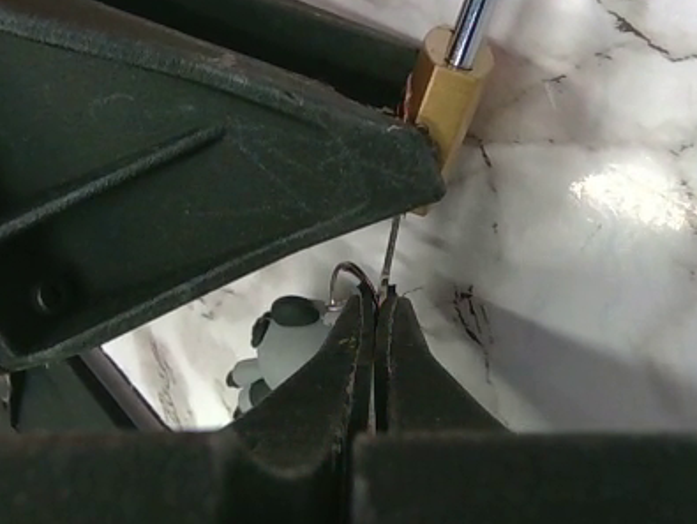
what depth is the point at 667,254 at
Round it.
12 centimeters or so.

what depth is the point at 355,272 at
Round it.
18 centimeters or so.

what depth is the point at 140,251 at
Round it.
12 centimeters or so.

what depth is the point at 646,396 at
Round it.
12 centimeters or so.

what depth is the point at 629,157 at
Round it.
12 centimeters or so.

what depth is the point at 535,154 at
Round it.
13 centimeters or so.

